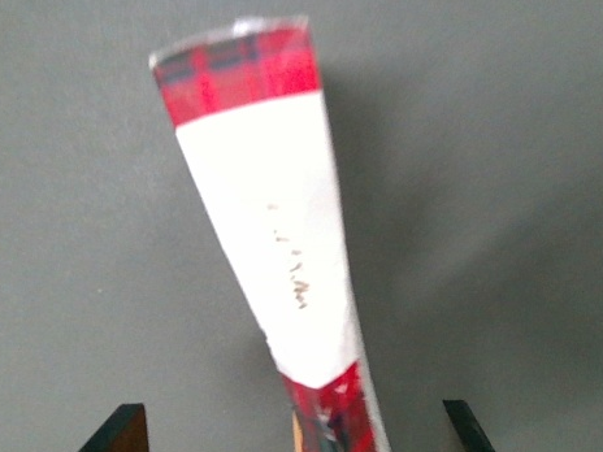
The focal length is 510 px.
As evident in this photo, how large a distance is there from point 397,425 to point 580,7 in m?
0.213

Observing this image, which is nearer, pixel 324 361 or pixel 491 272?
pixel 324 361

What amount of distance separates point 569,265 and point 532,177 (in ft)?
0.156

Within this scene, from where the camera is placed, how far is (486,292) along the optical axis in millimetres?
238

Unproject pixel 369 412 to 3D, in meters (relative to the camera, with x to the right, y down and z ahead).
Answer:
(0.020, 0.054, 0.142)

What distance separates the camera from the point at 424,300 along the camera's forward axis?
24.0 centimetres

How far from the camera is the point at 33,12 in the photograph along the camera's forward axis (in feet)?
0.737

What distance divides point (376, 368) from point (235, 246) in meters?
0.144

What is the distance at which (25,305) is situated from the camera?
25.0 centimetres

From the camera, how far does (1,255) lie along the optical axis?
0.807 ft

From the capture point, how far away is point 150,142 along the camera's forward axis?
0.232 m

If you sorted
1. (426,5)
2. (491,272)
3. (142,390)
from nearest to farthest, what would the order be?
(426,5)
(491,272)
(142,390)

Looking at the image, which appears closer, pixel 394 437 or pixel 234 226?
pixel 234 226

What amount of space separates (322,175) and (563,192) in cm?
15.3

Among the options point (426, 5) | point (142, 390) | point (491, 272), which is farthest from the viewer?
point (142, 390)

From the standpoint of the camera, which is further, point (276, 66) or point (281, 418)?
point (281, 418)

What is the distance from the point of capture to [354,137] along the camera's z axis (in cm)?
22.7

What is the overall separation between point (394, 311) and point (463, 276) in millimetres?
37

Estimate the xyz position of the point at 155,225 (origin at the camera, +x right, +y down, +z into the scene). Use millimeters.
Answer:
(-68, 0, 240)

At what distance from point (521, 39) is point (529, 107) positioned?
29mm

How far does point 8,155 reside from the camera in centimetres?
23.7

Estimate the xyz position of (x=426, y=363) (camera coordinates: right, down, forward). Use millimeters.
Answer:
(63, 69, 246)

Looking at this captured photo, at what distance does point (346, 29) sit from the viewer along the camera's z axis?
0.718 ft
